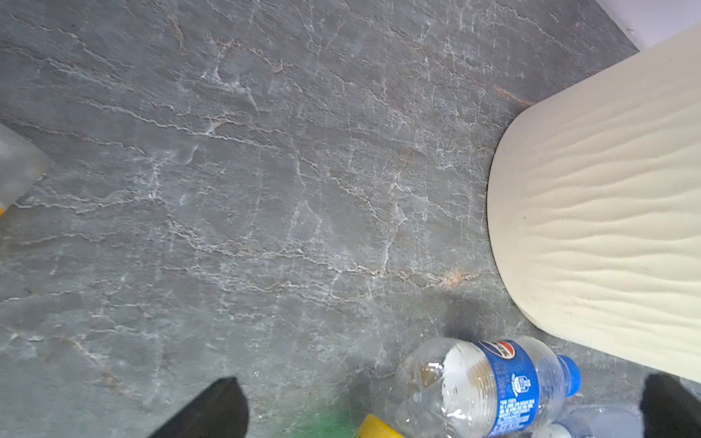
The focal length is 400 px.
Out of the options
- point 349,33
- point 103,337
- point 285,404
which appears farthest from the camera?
point 349,33

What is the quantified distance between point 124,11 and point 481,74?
10.24 inches

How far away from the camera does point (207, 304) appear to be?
254 mm

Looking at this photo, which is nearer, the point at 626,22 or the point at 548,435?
the point at 548,435

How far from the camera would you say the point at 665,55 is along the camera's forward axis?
202 millimetres

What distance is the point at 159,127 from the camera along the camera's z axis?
0.817 feet

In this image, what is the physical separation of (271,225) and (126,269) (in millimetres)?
74

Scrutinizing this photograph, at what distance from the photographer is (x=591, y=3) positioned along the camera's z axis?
16.03 inches

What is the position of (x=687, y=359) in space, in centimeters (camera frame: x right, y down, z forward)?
(19.6, 7.8, 20.5)

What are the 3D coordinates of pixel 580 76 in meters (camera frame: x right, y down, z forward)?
(0.256, -0.148, 0.390)

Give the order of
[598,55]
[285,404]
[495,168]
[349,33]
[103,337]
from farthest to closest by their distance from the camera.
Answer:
[598,55] > [495,168] > [349,33] > [285,404] > [103,337]

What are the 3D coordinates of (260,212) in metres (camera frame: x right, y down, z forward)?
(-0.052, -0.005, 0.266)

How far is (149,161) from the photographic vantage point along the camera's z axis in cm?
24.7

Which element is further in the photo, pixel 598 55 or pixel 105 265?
pixel 598 55

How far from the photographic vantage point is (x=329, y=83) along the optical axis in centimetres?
28.6

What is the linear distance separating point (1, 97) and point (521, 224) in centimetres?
30.8

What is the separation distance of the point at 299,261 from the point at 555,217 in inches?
6.85

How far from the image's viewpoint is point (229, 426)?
103mm

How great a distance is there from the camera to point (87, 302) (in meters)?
0.24

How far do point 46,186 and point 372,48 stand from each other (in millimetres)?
206

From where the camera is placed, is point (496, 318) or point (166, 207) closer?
point (166, 207)

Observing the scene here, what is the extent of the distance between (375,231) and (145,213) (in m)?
0.14

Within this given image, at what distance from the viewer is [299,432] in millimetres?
270
